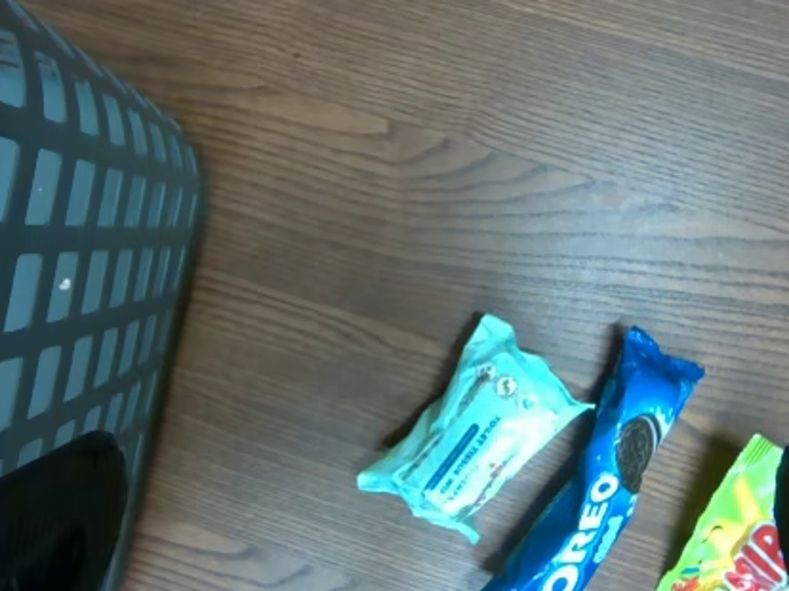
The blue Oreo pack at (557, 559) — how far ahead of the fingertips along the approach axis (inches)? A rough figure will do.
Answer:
roughly 6 in
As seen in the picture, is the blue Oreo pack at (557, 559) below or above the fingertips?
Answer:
below
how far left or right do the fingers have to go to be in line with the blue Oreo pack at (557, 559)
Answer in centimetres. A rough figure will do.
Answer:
6 cm to the right
